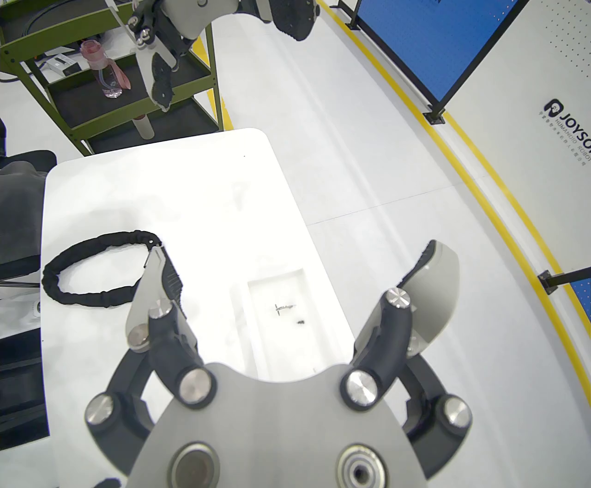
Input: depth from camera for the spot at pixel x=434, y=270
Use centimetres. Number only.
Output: 8
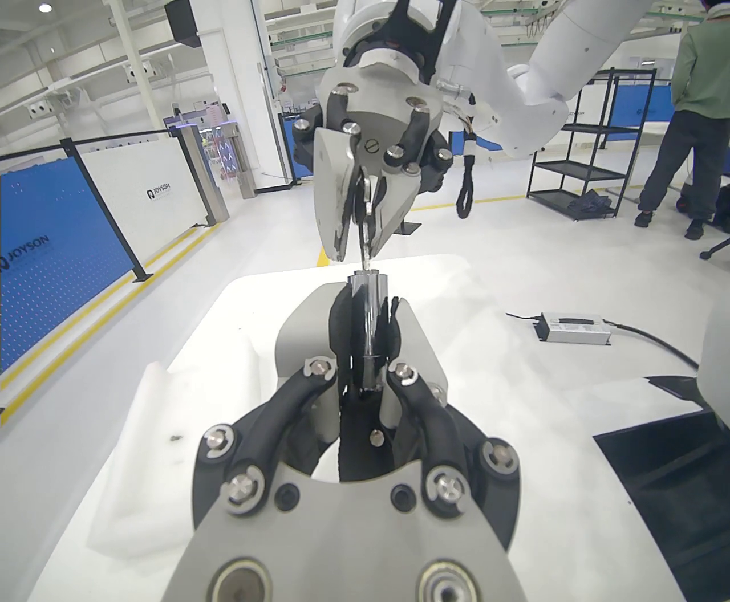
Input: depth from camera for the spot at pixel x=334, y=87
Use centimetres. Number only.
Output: 15
